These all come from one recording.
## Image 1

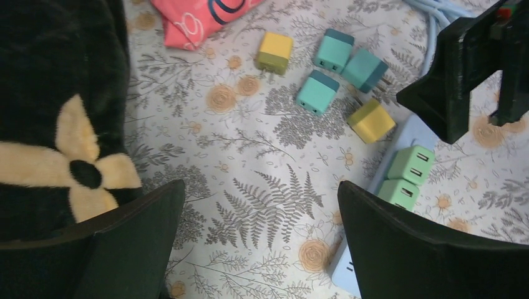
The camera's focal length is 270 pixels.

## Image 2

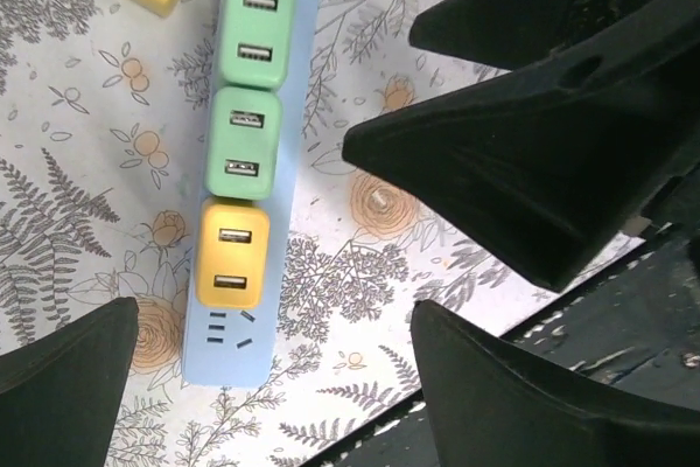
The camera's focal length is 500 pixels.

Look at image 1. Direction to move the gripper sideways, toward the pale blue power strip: right.
